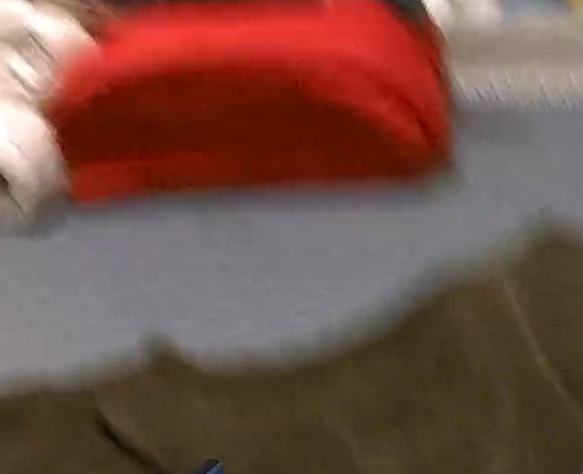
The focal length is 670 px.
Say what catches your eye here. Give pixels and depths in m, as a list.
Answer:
- pants (398, 413): 0.431 m

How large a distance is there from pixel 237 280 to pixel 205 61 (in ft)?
1.043

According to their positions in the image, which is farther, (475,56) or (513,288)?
(475,56)

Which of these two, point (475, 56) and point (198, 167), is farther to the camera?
point (475, 56)

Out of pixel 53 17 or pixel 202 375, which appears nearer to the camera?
pixel 202 375

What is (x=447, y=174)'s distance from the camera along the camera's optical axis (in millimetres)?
938

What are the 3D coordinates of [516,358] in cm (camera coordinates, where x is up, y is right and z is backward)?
(-8.2, 15.3, -43.6)

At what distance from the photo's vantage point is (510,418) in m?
0.388

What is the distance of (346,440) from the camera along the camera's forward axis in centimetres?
42.4

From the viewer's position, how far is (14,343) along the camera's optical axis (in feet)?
2.250

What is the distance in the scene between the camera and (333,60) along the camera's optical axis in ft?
2.782

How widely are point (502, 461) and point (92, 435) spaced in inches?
12.13

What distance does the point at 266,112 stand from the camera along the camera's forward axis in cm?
89.8

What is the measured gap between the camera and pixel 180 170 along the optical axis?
39.18 inches

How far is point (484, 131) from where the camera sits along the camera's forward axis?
3.674 ft

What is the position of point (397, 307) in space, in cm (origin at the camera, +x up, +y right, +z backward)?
(-6.5, 9.7, -61.2)

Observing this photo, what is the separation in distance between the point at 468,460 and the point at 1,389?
455 millimetres

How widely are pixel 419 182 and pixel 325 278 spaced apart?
0.286 m
